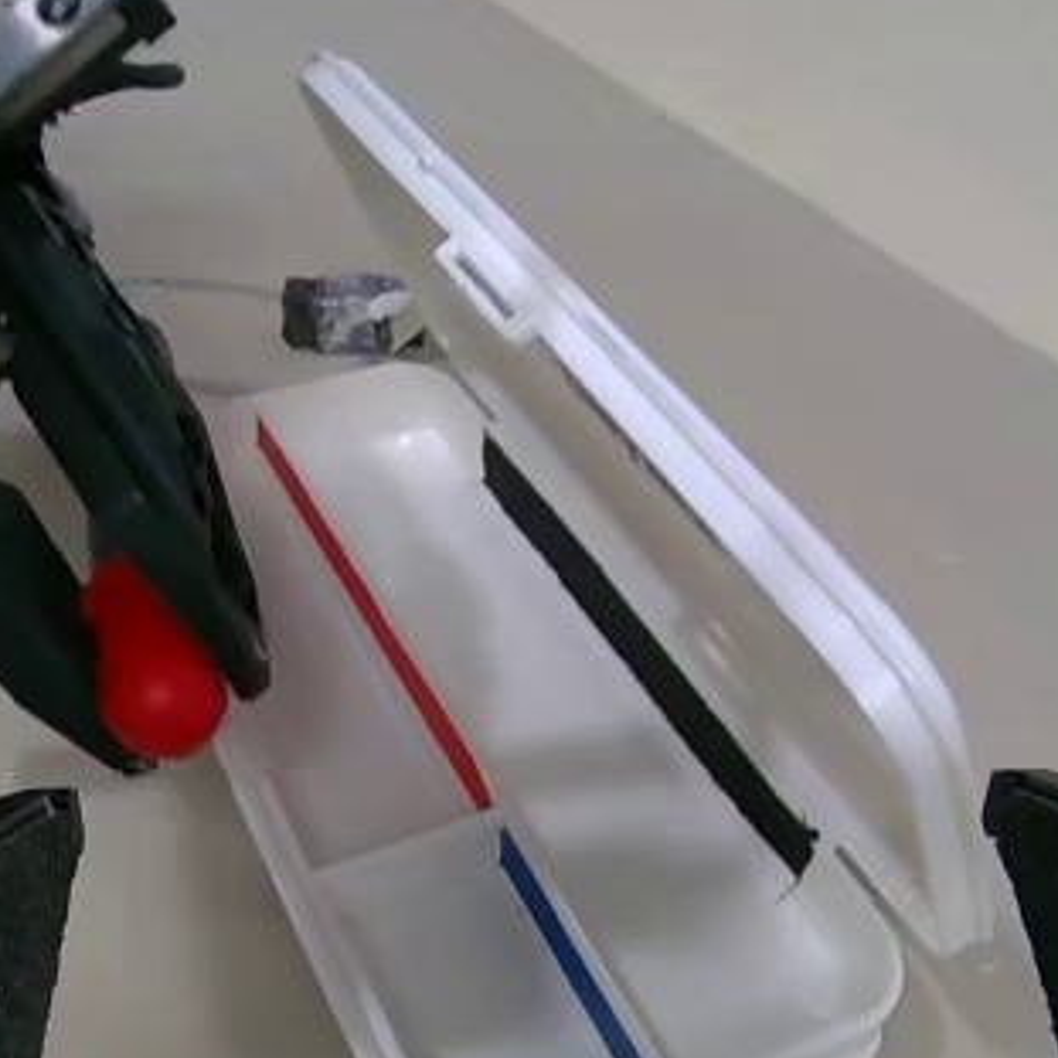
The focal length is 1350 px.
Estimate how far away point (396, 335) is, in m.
0.346
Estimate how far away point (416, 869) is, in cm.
22.9
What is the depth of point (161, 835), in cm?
23.9
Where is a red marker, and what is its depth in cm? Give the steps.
Pixel: (164, 695)
Endpoints: (101, 696), (186, 628)
Size in pixels = sqrt((186 - 101)**2 + (696 - 628)**2) = 109 px
True size ~ 1.5 cm
Distance from the camera = focal length * true size / size in pixels = 1350 * 1.5 / 109 = 18.6 cm
